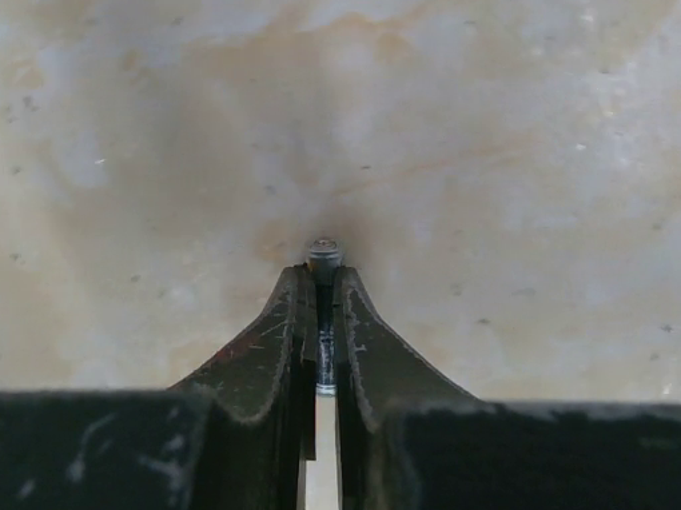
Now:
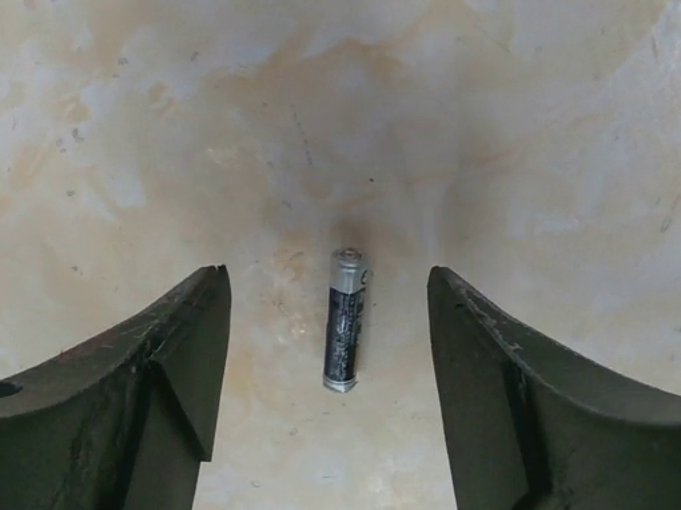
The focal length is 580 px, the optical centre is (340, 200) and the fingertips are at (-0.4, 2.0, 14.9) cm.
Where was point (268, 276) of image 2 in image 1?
[242, 268]
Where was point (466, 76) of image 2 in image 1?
[474, 62]
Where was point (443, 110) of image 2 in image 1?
[448, 96]
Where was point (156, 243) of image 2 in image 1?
[116, 230]
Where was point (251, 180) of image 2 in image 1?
[232, 163]
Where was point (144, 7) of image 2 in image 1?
out of view
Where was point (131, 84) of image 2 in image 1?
[99, 49]
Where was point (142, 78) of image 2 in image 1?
[113, 42]
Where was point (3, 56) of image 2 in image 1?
out of view
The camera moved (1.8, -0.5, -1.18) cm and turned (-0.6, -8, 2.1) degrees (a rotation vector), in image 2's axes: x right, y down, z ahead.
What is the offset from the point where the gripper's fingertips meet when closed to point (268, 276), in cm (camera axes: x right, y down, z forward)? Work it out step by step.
Same point in image 1: (242, 268)
Lens distortion: small
With the camera's turn undone = (242, 268) rotated by (0.6, 8, -2.1) degrees = (326, 263)
Parallax in x = 326 - 268 = 58 px
Pixels from centre = 326 - 340 = -14 px
Depth = (focal length × move right - pixels from centre × move ahead) / parallax = (580 × 1.8 - (-14) × (-1.18)) / 58 = (1044 - 16.52) / 58 = 1027.48 / 58 = 17.7 cm
Right of the camera = (x - centre x) × depth / focal length = (268 - 340) × 17.7 / 580 = -2.2 cm
Down from the camera = (y - centre y) × depth / focal length = (276 - 200) × 17.7 / 580 = 2.3 cm
Offset = (right, down, depth) - fingertips = (-2.2, 2.3, 17.7) - (-0.4, 2.0, 14.9) = (-1.8, 0.3, 2.8) cm
Between the fingers? no
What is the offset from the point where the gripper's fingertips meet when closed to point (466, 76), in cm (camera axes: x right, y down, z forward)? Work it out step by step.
Same point in image 1: (474, 62)
Lens distortion: small
With the camera's turn undone = (474, 62) rotated by (0.6, 8, -2.1) degrees = (558, 43)
Parallax in x = 558 - 466 = 92 px
Pixels from centre = 558 - 340 = 218 px
Depth = (focal length × move right - pixels from centre × move ahead) / parallax = (580 × 1.8 - 218 × (-1.18)) / 92 = (1044 - (-257.24)) / 92 = 1301.24 / 92 = 14.1 cm
Right of the camera = (x - centre x) × depth / focal length = (466 - 340) × 14.1 / 580 = 3.1 cm
Down from the camera = (y - centre y) × depth / focal length = (76 - 200) × 14.1 / 580 = -3.0 cm
Offset = (right, down, depth) - fingertips = (3.1, -3.0, 14.1) - (-0.4, 2.0, 14.9) = (3.5, -5.0, -0.8) cm
Between the fingers? no
